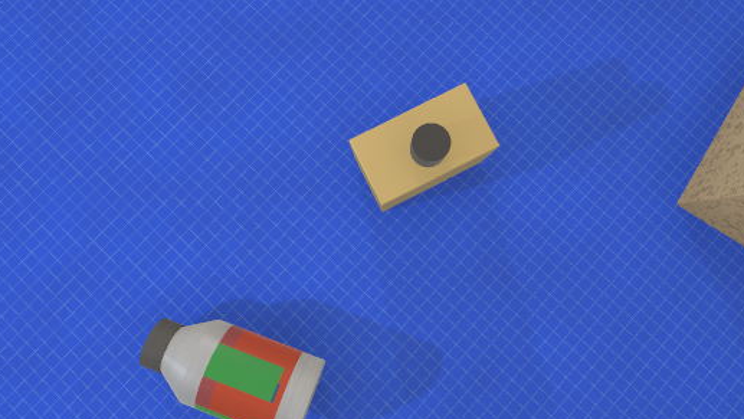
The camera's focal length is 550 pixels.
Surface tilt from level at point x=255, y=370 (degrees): 28
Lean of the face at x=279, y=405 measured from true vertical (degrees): 89
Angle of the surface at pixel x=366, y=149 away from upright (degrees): 90
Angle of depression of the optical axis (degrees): 86
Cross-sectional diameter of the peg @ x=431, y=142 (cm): 2.1
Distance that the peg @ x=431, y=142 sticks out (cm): 2.2
